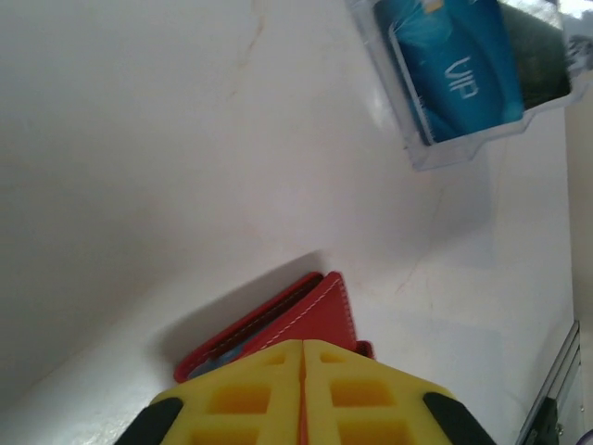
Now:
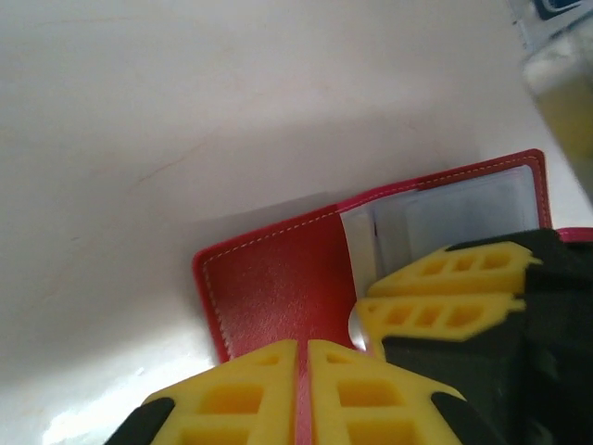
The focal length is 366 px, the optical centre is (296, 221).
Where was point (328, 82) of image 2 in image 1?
[255, 224]
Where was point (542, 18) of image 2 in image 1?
[425, 144]
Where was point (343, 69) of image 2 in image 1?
[269, 208]
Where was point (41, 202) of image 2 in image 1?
out of view
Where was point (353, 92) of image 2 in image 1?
[279, 229]
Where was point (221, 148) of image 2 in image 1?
[144, 315]
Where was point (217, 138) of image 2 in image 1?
[138, 305]
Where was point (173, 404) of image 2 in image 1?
on the gripper
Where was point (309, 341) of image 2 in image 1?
on the gripper
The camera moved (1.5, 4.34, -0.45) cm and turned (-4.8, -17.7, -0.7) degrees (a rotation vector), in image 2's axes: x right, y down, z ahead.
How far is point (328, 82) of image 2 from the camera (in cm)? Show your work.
In image 1: (255, 224)
Lens distortion: small
Corrected for the turn = (255, 224) rotated by (4.8, 17.7, 0.7) degrees = (369, 193)
Shift in y = 193 − 82 = 111 px
Pixels from centre = 193 − 221 = -28 px
Depth = (focal length × move down − pixels from centre × move ahead) ÷ shift = (366 × 4.34 − (-28) × (-0.45)) ÷ 111 = (1588.44 − 12.6) ÷ 111 = 1575.84 ÷ 111 = 14.2 cm
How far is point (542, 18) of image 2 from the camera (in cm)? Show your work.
In image 1: (425, 144)
Lens distortion: small
Corrected for the turn = (425, 144) rotated by (4.8, 17.7, 0.7) degrees = (580, 96)
Shift in y = 96 − 18 = 78 px
Pixels from centre = 96 − 221 = -125 px
Depth = (focal length × move down − pixels from centre × move ahead) ÷ shift = (366 × 4.34 − (-125) × (-0.45)) ÷ 78 = (1588.44 − 56.25) ÷ 78 = 1532.19 ÷ 78 = 19.6 cm
